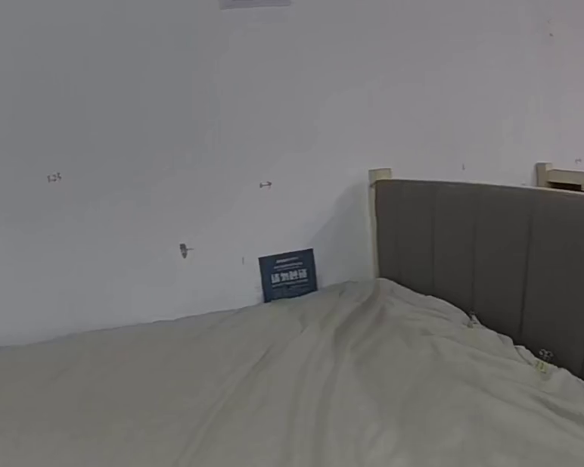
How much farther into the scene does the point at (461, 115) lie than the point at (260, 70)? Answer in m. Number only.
0.22
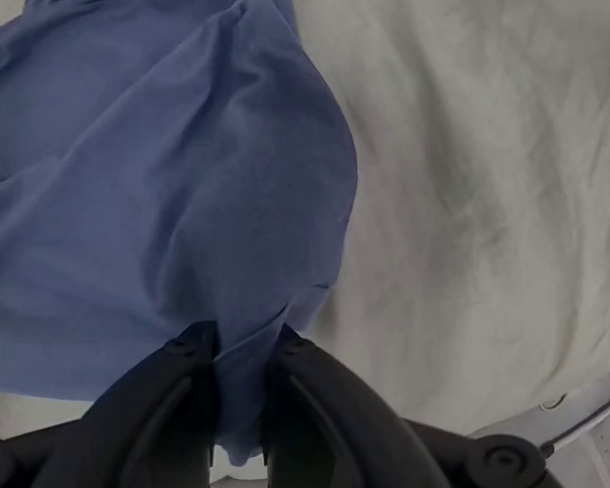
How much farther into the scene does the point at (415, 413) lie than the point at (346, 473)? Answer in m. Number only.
0.10
